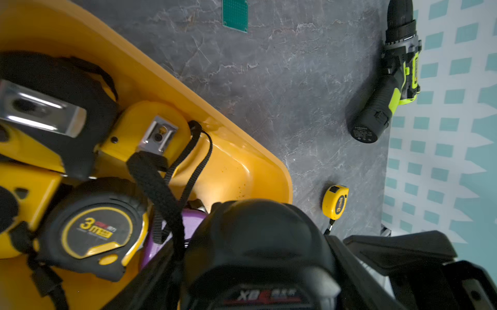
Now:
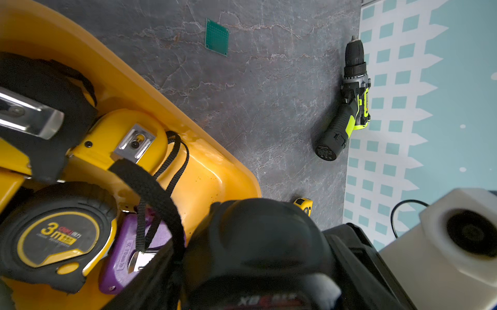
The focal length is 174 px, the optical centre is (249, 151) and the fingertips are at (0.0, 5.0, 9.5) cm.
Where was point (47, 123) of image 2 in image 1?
[71, 120]
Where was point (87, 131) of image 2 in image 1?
[112, 127]
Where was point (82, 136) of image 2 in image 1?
[106, 132]
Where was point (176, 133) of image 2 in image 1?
[198, 123]
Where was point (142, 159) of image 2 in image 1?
[166, 152]
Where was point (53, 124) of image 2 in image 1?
[77, 121]
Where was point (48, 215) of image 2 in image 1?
[85, 211]
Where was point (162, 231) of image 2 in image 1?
[192, 222]
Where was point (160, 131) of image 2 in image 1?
[182, 122]
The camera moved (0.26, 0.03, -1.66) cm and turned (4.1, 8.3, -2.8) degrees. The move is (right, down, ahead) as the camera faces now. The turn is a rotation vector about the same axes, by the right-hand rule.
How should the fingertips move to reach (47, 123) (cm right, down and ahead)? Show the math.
In image 1: (71, 120)
Lens distortion: small
Corrected for the turn = (71, 120) rotated by (-4.1, -8.3, 2.8) degrees = (15, 117)
Parallax in x = 15 - 47 = -32 px
Pixels from centre = 15 - 249 = -234 px
Depth = (focal length * move right - pixels from centre * move ahead) / parallax = (174 * 0.26 - (-234) * (-1.66)) / (-32) = (45.24 - 388.44) / (-32) = -343.2 / (-32) = 10.7 cm
Right of the camera = (x - centre x) * depth / focal length = (47 - 249) * 10.7 / 174 = -12.4 cm
Down from the camera = (y - centre y) * depth / focal length = (123 - 151) * 10.7 / 174 = -1.7 cm
Offset = (right, down, depth) - fingertips = (-12.4, -1.7, 10.7) - (0.0, 5.0, 9.5) = (-12.4, -6.7, 1.2) cm
Between the fingers? no
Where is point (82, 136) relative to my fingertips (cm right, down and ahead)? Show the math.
In image 1: (106, 132)
Lens distortion: small
Corrected for the turn = (106, 132) rotated by (-4.1, -8.3, 2.8) degrees = (60, 134)
Parallax in x = 60 - 82 = -22 px
Pixels from centre = 60 - 249 = -189 px
Depth = (focal length * move right - pixels from centre * move ahead) / parallax = (174 * 0.26 - (-189) * (-1.66)) / (-22) = (45.24 - 313.74) / (-22) = -268.5 / (-22) = 12.2 cm
Right of the camera = (x - centre x) * depth / focal length = (82 - 249) * 12.2 / 174 = -11.7 cm
Down from the camera = (y - centre y) * depth / focal length = (136 - 151) * 12.2 / 174 = -1.1 cm
Offset = (right, down, depth) - fingertips = (-11.7, -1.1, 12.2) - (0.0, 5.0, 9.5) = (-11.7, -6.1, 2.7) cm
Between the fingers? no
